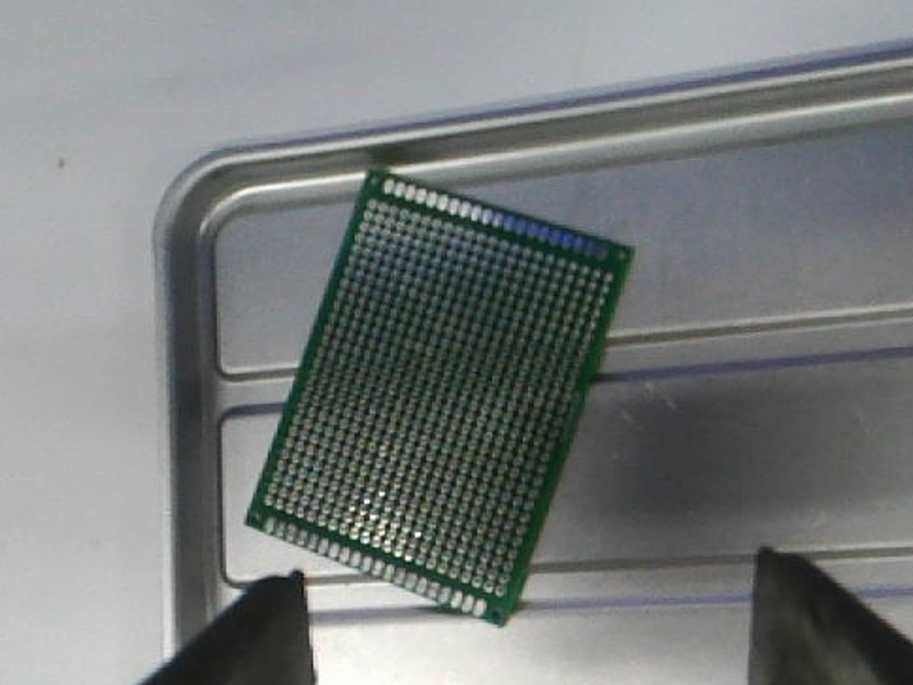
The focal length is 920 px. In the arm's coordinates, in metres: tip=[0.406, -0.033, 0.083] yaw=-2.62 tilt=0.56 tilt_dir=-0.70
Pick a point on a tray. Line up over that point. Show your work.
Tray: at (859, 197)
Spot straight below the gripper: (599, 597)
Error right in the picture ≈ 0.053 m
Error up in the picture ≈ 0.072 m
Picture right, in the arm's axes = (cos(yaw), sin(yaw)) = (cos(-2.62), sin(-2.62)) = (-0.867, -0.498)
Picture up, in the arm's axes = (-sin(yaw), cos(yaw)) = (0.498, -0.867)
Move = error right × picture right + error up × picture up = 0.053 × (-0.867, -0.498) + 0.072 × (0.498, -0.867) = (-0.010, -0.089) m
New position = tip + move = (0.406, -0.033) + (-0.010, -0.089) = (0.396, -0.122) m
Distance to move = √((-0.010)² + (-0.089)²) = 0.090 m
Lined up before moving (within 0.02 m)? 0.090 ≥ 0.02, so no
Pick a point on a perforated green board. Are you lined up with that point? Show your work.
Perforated green board: at (440, 412)
Spot straight below the gripper: (599, 597)
Error right in the picture ≈ -0.031 m
Error up in the picture ≈ 0.037 m
Picture right, in the arm's axes = (cos(yaw), sin(yaw)) = (cos(-2.62), sin(-2.62)) = (-0.867, -0.498)
Picture up, in the arm's axes = (-sin(yaw), cos(yaw)) = (0.498, -0.867)
Move = error right × picture right + error up × picture up = -0.031 × (-0.867, -0.498) + 0.037 × (0.498, -0.867) = (0.045, -0.017) m
New position = tip + move = (0.406, -0.033) + (0.045, -0.017) = (0.451, -0.050) m
Distance to move = √(0.045² + (-0.017)²) = 0.048 m
Lined up (within 0.02 m)? 0.048 ≥ 0.02, so no
